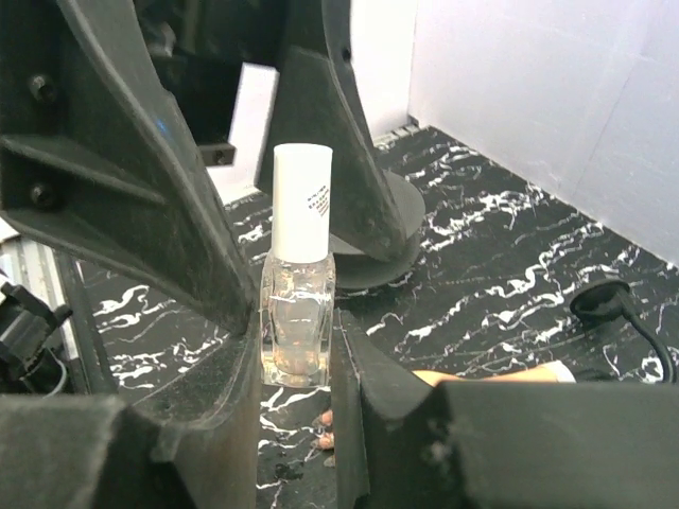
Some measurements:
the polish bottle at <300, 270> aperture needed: 1.9 centimeters.
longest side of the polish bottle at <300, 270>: 6.8 centimeters.
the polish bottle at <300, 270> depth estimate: 12.4 centimeters.
